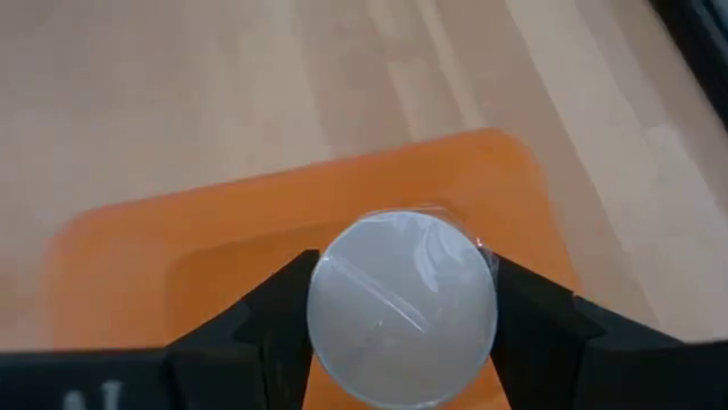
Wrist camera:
[request] From where the camera is, is pixel [20, 242] the more distant one compared to pixel [550, 292]?
[reply] yes
[request] From where the camera is, is pixel [181, 227] the more distant one compared to the white cap seen at [402, 307]?
[reply] yes
[request] From where the camera is, is pixel [528, 150] the more distant one compared to pixel [276, 364]?
[reply] yes
[request] Please report the distance between the lens and pixel [647, 94]. In metres, please.
[reply] about 0.242 m
[request] Find the real distance, not the image one, between the white cap seen at [402, 307] and pixel [181, 227]. In metres, please.
[reply] about 0.156 m
[request] Depth to pixel [674, 56], please. In metres, please.
[reply] about 0.251 m
[request] Give an estimate of the distance between pixel [674, 56] and pixel [528, 150]. In metres, please.
[reply] about 0.133 m
[request] Between pixel [550, 292] and pixel [276, 364], what's the distance in metres?
[reply] about 0.056 m
